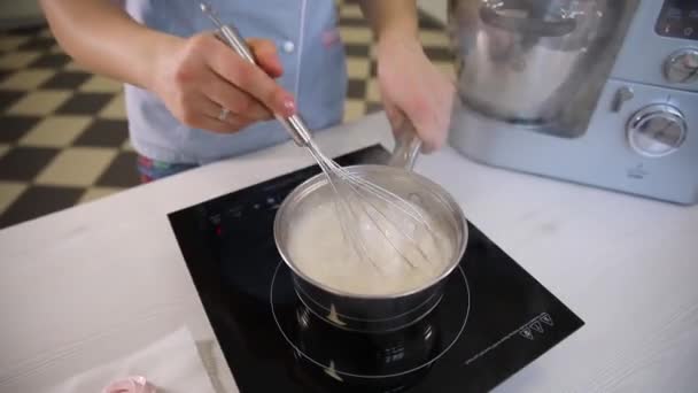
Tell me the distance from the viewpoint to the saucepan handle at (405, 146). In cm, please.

60.1

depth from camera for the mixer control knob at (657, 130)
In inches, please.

24.2

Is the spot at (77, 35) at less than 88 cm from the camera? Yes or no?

Yes.

